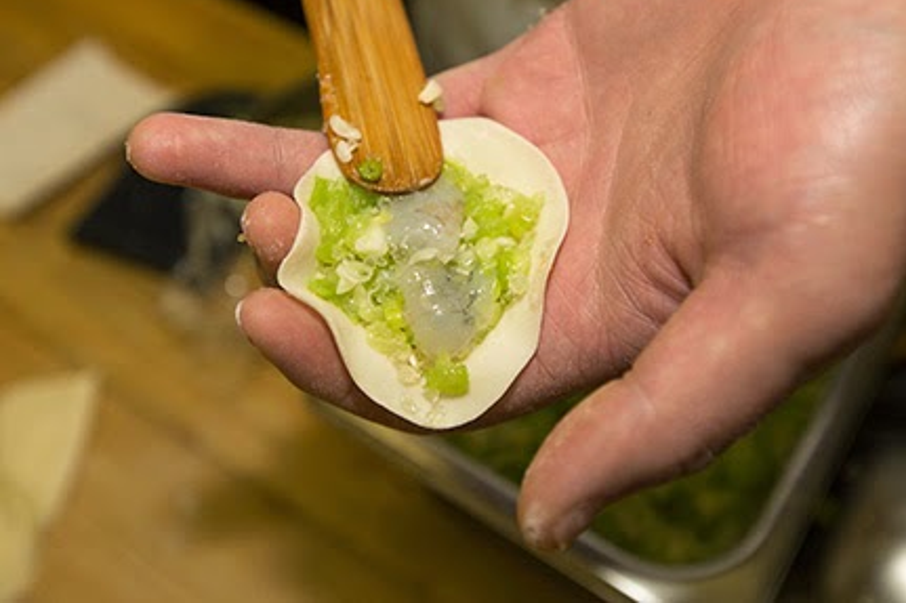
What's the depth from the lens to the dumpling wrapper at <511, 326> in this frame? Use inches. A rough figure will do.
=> 16 inches
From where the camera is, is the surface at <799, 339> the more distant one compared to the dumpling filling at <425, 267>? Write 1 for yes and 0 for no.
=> 0
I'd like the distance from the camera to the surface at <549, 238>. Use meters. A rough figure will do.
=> 0.41 meters
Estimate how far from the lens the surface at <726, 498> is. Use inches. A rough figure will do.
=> 20 inches
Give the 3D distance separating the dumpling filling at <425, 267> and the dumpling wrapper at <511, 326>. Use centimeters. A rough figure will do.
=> 3 centimeters
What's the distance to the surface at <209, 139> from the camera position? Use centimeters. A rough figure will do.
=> 40 centimeters
